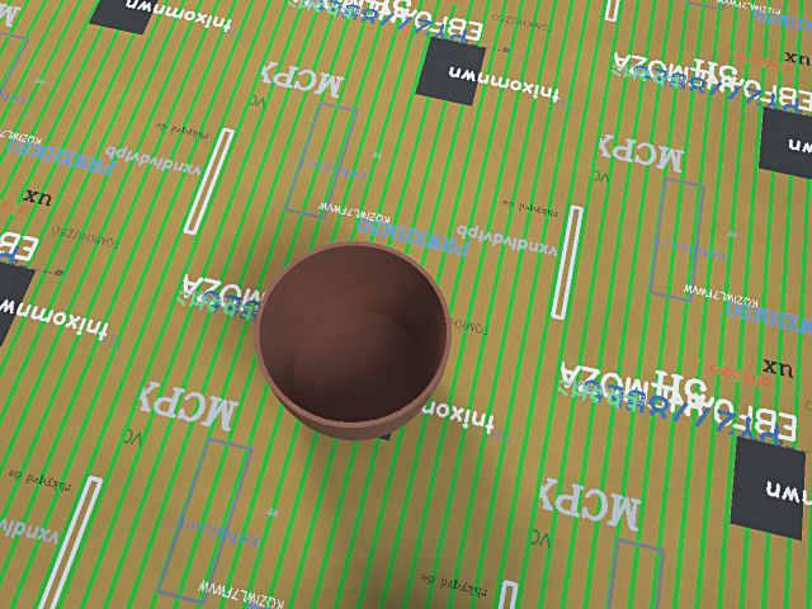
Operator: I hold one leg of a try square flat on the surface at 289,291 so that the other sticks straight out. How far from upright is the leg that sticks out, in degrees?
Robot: 87 degrees
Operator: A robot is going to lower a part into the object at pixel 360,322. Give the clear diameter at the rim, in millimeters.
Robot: 77 mm
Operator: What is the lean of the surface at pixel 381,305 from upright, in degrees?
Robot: 14 degrees
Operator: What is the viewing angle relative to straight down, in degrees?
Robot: 21 degrees
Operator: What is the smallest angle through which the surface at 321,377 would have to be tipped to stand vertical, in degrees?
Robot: 90 degrees
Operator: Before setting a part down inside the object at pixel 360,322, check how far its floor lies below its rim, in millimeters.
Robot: 60 mm
